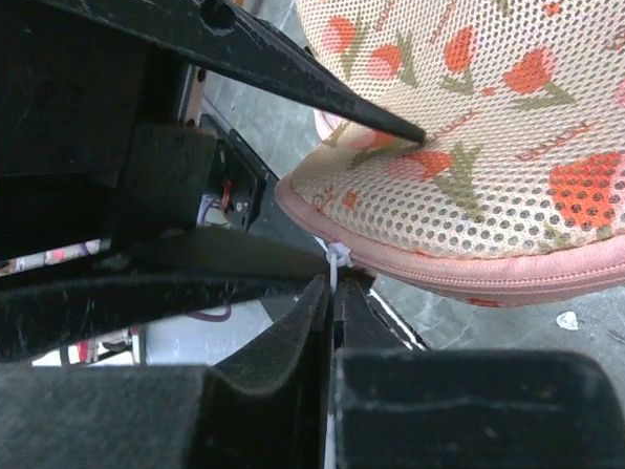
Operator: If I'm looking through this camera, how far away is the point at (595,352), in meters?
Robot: 0.192 metres
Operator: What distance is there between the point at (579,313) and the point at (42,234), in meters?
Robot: 0.213 metres
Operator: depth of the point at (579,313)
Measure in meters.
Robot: 0.199 metres
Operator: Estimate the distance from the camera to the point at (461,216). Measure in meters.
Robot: 0.112 metres
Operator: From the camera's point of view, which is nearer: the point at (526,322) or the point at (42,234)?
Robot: the point at (42,234)
